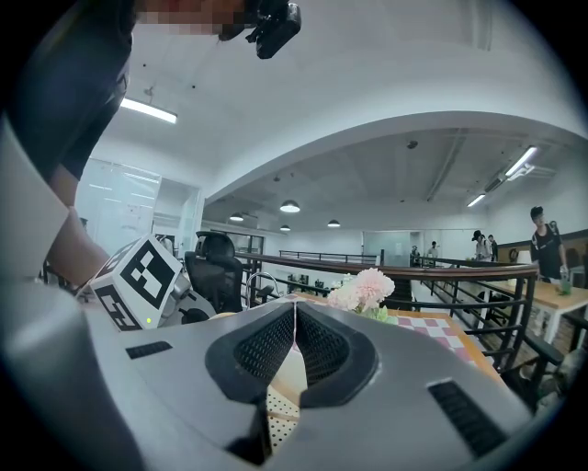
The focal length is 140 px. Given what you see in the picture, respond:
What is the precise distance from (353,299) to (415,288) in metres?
5.82

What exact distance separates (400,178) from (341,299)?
14.890ft

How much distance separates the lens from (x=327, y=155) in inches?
113.86

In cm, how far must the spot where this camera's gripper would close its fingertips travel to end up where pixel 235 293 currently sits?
82.9

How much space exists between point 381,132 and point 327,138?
19.66 inches

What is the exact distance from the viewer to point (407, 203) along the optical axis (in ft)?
14.46

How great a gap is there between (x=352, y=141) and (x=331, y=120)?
1.023 ft

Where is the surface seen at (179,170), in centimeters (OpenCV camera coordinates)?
(-254.7, -143.4, 240.2)

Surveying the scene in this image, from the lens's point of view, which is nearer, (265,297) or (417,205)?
(265,297)

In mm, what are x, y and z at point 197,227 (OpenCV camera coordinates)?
(-2128, -166, 2711)

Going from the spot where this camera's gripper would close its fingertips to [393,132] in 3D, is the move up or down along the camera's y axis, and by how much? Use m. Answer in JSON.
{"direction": "up", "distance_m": 0.956}

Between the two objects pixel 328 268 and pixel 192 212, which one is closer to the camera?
pixel 328 268

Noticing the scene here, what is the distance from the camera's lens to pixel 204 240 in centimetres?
75.1

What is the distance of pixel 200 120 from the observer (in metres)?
2.10

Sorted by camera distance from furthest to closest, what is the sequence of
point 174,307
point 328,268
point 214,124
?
point 214,124
point 328,268
point 174,307

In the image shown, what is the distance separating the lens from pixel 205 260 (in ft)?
2.49

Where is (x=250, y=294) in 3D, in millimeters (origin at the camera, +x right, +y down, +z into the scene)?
(-550, 746, 1618)

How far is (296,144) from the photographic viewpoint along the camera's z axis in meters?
1.35

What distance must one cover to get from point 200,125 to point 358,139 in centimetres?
328.6

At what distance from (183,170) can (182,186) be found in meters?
0.36

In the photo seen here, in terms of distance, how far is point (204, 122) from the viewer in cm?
219.1

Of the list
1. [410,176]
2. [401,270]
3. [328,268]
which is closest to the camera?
[401,270]

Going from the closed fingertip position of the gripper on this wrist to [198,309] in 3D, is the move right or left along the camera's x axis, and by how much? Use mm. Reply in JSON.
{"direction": "left", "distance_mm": 130}

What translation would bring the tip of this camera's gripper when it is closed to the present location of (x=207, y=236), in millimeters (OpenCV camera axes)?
(-529, -43, 667)

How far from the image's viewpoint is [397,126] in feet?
2.71

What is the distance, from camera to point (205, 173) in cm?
283.8

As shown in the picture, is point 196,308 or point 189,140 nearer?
point 196,308
